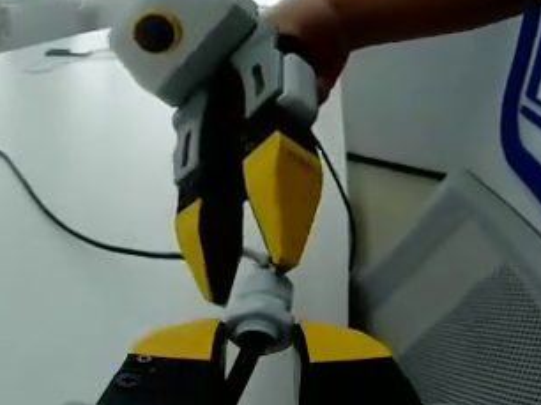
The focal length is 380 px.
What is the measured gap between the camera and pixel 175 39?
7.26 inches

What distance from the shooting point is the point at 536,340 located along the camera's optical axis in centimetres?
19.3

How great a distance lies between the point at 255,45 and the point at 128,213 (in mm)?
314

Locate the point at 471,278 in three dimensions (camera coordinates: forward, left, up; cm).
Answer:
(27.5, -16.5, -6.7)

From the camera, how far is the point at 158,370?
0.083 m

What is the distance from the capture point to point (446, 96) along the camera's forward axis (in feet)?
7.029

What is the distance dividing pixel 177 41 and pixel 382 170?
2477mm

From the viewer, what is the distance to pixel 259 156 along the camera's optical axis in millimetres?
150

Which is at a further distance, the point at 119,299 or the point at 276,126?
the point at 119,299

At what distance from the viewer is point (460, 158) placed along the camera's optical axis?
7.606ft

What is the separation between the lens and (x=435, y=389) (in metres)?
0.246

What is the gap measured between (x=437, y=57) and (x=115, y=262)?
2272 millimetres

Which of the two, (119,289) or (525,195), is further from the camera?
(525,195)

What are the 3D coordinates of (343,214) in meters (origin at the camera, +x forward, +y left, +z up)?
(0.516, -0.102, -0.018)

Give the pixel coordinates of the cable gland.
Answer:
(259,303)

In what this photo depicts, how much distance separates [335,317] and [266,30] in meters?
0.271

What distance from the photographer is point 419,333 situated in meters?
0.298

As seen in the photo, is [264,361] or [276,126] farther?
[264,361]
